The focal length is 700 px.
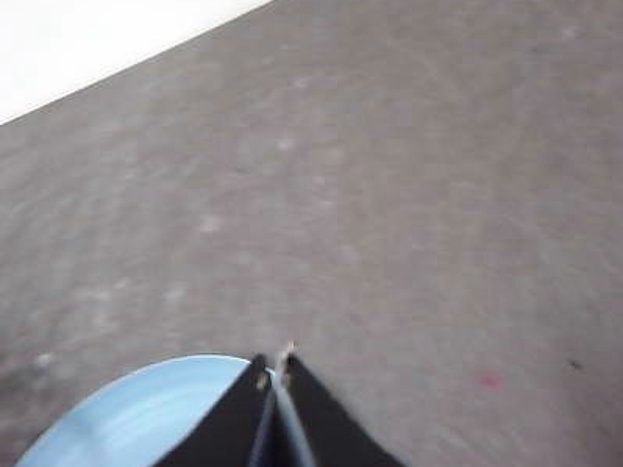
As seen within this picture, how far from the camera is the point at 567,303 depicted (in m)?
0.333

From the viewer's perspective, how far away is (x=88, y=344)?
1.491ft

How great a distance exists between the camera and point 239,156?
21.42 inches

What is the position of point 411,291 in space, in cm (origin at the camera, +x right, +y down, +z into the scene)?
(5.3, 3.1, 37.7)

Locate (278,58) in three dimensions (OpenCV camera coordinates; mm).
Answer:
(-30, -158, 633)

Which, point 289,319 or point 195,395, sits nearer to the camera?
point 195,395

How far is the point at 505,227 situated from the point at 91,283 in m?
0.291

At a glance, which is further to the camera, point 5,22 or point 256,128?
point 5,22

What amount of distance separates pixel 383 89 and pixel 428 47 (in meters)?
0.052

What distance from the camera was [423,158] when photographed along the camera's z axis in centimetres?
45.1

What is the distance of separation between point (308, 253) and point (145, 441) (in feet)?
0.471

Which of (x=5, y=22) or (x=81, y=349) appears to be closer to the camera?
(x=81, y=349)

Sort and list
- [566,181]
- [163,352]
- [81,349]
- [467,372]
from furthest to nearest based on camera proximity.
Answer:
[81,349], [163,352], [566,181], [467,372]

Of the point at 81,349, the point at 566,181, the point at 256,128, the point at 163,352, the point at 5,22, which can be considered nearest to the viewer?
the point at 566,181

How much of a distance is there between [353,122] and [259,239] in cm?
11.8

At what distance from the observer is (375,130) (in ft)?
1.620

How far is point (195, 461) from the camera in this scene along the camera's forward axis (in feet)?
0.286

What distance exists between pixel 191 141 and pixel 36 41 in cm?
28.2

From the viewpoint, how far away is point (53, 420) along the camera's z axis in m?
0.416

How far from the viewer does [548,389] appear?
308mm

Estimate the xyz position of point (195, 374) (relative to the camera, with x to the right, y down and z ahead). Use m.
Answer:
(-0.061, 0.075, 0.371)

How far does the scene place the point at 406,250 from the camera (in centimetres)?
39.9

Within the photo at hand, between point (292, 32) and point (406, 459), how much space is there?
45.6cm
